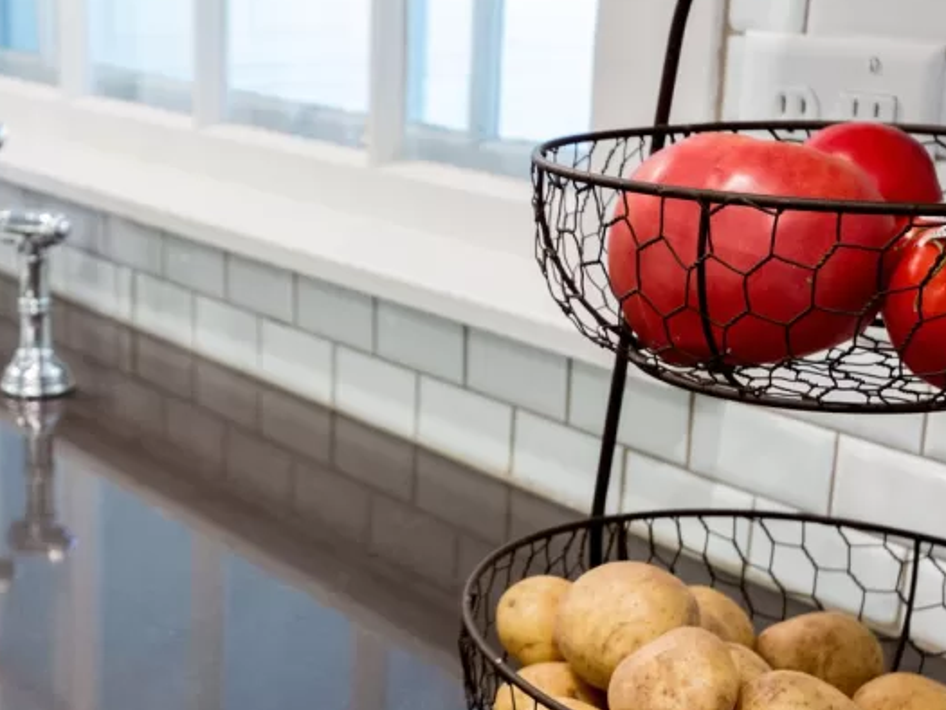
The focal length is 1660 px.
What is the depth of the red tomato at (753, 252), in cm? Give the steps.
Edge pixels: (606, 231), (902, 231)
True size ≈ 11.8 cm
Apparent size = 902 - 606 = 296 px
Distance from the camera = focal length · true size / apparent size = 1660 · 11.8 / 296 = 66.2 cm
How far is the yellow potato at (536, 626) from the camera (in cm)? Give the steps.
Edge pixels: (532, 575), (532, 665)
True size ≈ 4.3 cm
Apparent size = 665 - 575 = 90 px
Distance from the camera = focal length · true size / apparent size = 1660 · 4.3 / 90 = 79.3 cm
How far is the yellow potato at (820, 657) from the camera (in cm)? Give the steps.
Edge pixels: (768, 626), (886, 670)
True size ≈ 5.9 cm
Apparent size = √((886 - 768)² + (670 - 626)²) = 126 px
Distance from the camera = focal length · true size / apparent size = 1660 · 5.9 / 126 = 77.7 cm
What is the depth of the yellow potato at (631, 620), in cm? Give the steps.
Edge pixels: (566, 663), (679, 578)
True size ≈ 6.4 cm
Apparent size = √((679 - 566)² + (663 - 578)²) = 141 px
Distance from the camera = focal length · true size / apparent size = 1660 · 6.4 / 141 = 75.3 cm
